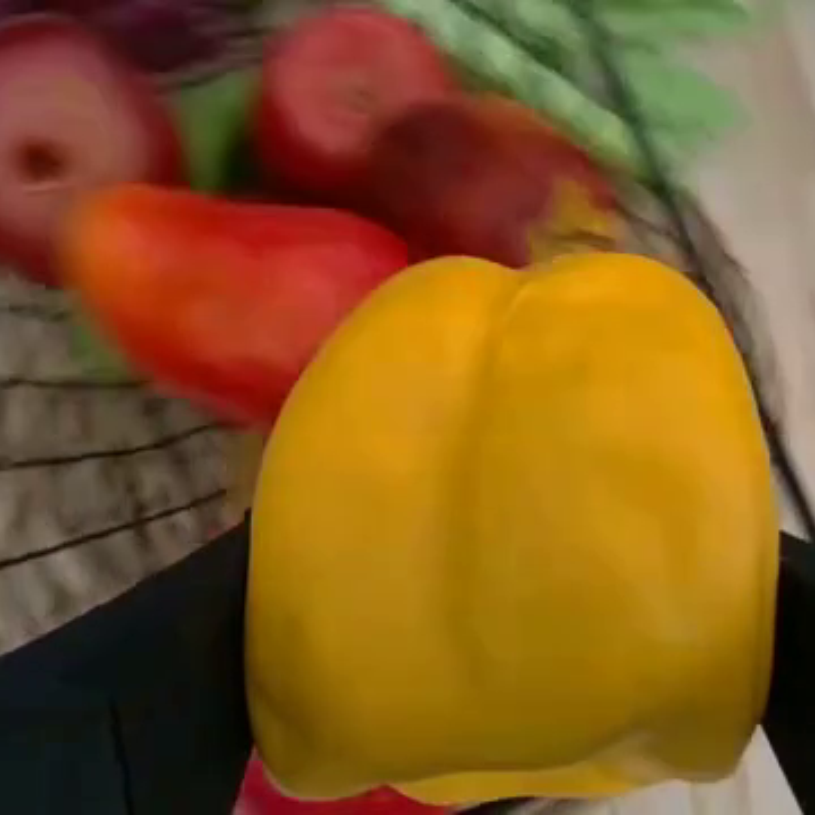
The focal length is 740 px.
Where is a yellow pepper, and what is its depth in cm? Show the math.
Location: (512, 580)
Edges: (254, 528), (777, 528)
Size in pixels = 777 − 254 = 523 px
Physical size ≈ 5.8 cm
Distance from the camera = focal length × physical size ÷ size in pixels = 740 × 5.8 ÷ 523 = 8.2 cm
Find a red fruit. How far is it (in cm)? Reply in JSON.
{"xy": [44, 116], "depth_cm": 20.2}
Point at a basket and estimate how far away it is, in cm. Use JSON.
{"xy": [64, 476], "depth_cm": 31.0}
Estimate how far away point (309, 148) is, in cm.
25.8
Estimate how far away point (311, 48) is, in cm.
25.7
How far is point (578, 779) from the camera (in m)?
0.084
